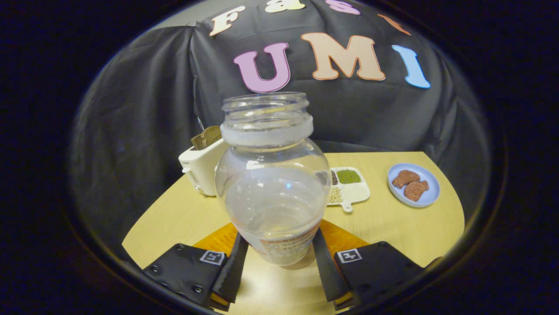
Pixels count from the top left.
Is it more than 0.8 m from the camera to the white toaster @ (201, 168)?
no
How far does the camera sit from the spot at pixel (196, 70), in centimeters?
64.5 cm, roughly.
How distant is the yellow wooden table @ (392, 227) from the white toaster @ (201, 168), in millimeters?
About 510 mm.
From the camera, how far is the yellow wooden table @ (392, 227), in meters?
Maybe 0.209 m.
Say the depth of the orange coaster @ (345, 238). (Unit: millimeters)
The depth is 93 mm.
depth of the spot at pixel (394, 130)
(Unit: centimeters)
51.8 cm.
